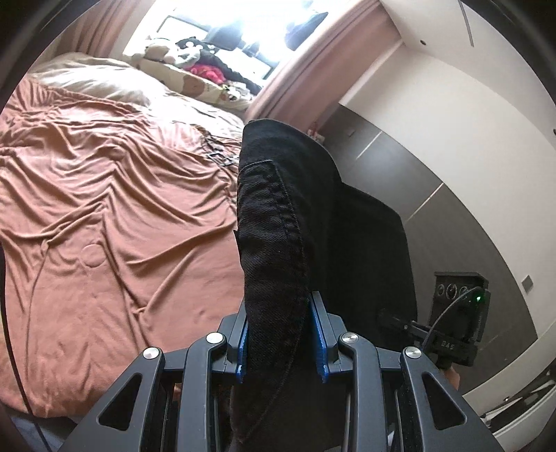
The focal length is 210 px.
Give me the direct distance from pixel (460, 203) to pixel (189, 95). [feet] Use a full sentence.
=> Pixel (189, 95) lies at a distance from pixel (460, 203) of about 6.9 ft.
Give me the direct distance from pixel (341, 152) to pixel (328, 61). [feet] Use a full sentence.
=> Pixel (328, 61) lies at a distance from pixel (341, 152) of about 2.8 ft.
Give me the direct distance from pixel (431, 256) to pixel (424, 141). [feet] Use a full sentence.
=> Pixel (424, 141) lies at a distance from pixel (431, 256) of about 2.9 ft.
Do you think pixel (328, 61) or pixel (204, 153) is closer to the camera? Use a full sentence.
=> The nearer to the camera, of pixel (328, 61) and pixel (204, 153), is pixel (204, 153).
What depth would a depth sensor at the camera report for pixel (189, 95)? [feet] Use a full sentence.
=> From the lens, pixel (189, 95) is about 4.0 ft away.
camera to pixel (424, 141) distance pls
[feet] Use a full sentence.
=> In this image, the depth of pixel (424, 141) is roughly 4.1 ft.
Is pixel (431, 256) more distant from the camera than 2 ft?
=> Yes
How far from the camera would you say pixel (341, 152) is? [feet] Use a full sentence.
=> Measured from the camera, pixel (341, 152) is 5.8 ft away.
